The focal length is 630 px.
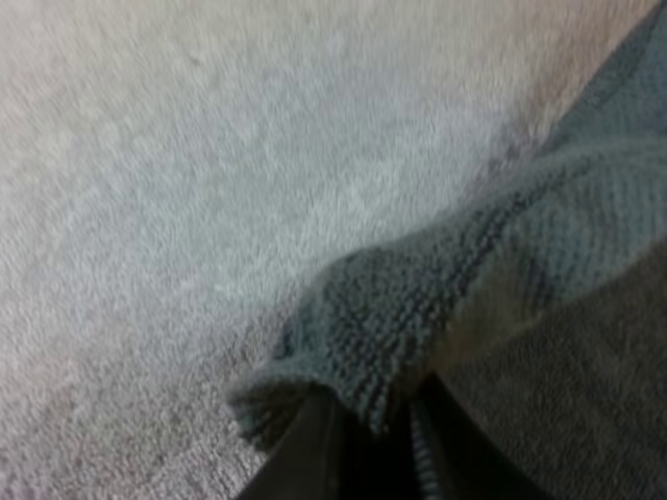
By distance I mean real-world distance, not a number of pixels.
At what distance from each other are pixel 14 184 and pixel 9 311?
0.162 feet

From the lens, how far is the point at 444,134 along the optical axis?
23.5 centimetres

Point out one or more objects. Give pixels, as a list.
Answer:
- mat (208, 156)
- towel (490, 261)

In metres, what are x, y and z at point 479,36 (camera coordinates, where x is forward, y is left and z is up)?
(0.255, -0.053, 0.089)

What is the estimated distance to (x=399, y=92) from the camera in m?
0.24

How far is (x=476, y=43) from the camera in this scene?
0.832 ft

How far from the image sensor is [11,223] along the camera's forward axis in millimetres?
228

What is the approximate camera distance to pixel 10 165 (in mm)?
237

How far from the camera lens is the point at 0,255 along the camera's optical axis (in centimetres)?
22.3

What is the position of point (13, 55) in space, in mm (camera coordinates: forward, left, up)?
(255, 133, 82)

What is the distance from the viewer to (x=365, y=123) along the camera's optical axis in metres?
0.24

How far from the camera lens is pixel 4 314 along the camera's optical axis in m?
0.21
